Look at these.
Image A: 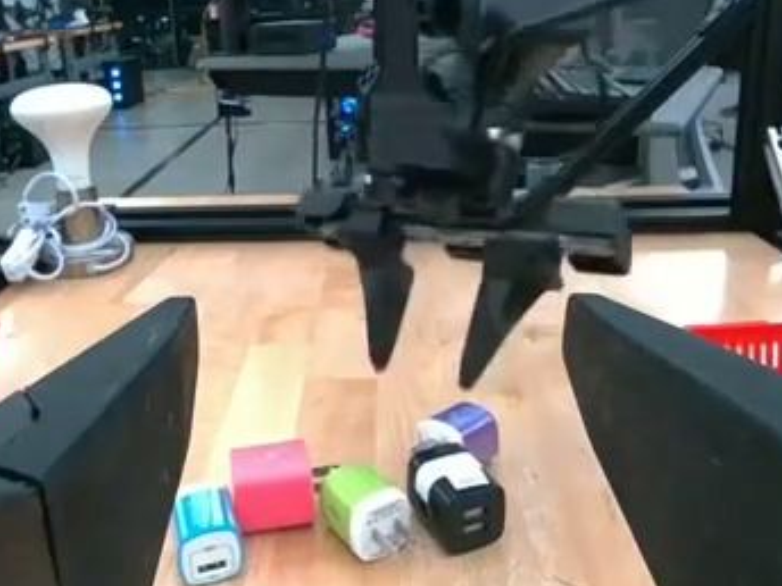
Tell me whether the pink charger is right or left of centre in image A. left
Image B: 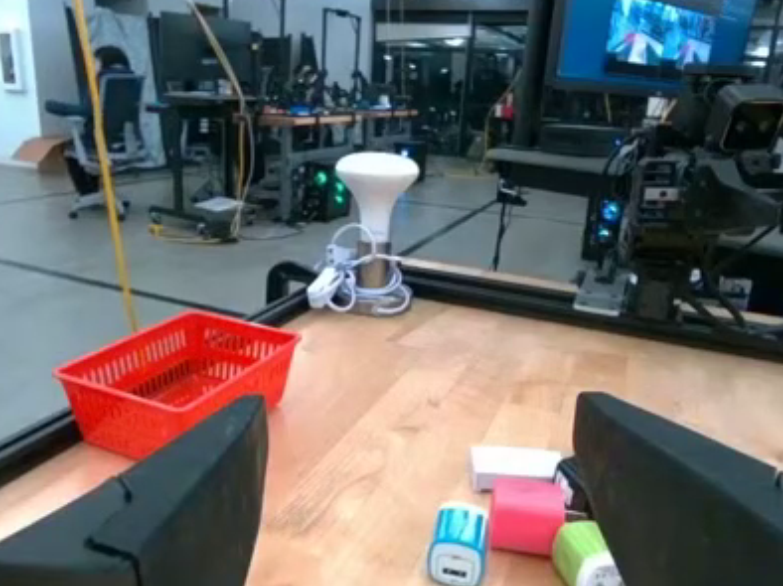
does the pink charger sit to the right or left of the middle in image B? right
